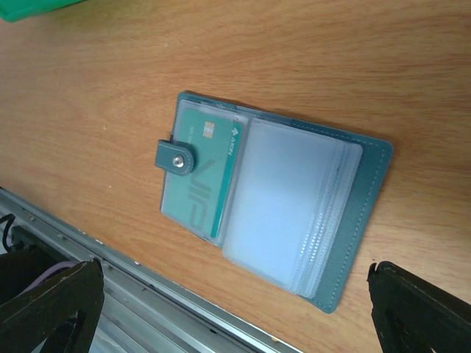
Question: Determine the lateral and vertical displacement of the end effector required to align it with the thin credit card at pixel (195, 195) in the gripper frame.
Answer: It's 3.0 cm left and 3.5 cm down.

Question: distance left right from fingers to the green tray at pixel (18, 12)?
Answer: 24.0 cm left.

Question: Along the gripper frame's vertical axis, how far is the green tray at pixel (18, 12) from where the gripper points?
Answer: Estimate: 9.5 cm up.

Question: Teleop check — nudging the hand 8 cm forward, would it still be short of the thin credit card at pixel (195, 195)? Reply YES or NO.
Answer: YES

